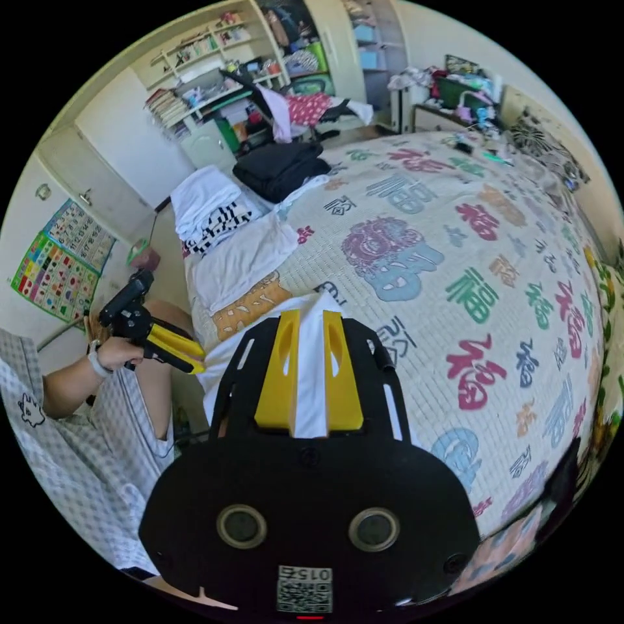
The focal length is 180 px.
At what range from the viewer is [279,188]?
1.079 feet

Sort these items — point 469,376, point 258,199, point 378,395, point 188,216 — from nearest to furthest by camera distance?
point 378,395
point 469,376
point 188,216
point 258,199

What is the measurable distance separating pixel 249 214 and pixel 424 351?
0.42 m

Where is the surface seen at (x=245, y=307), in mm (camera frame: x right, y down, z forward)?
(-120, -18, 308)

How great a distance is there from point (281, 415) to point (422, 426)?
0.23 m

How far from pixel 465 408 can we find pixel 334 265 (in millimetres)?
302

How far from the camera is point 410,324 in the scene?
0.795 feet

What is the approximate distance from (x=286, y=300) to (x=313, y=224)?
172 mm

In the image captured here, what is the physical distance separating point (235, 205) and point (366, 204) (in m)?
0.28

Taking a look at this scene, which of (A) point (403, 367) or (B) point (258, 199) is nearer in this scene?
(A) point (403, 367)

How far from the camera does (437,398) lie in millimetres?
200

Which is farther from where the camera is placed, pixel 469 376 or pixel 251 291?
pixel 251 291

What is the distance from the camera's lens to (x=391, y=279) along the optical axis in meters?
0.27

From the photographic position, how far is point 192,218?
0.29 meters

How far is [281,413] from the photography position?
6.2cm

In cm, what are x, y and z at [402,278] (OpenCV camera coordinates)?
(14.1, -6.1, 26.7)

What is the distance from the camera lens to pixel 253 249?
31.8cm

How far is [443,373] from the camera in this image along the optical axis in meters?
0.21

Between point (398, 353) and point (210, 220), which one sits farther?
point (210, 220)

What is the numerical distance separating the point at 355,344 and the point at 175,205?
524mm

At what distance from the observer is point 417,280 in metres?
0.26

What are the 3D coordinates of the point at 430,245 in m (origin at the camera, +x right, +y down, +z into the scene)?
(0.211, -0.129, 0.277)

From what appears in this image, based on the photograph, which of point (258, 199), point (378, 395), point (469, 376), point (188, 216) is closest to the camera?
point (378, 395)
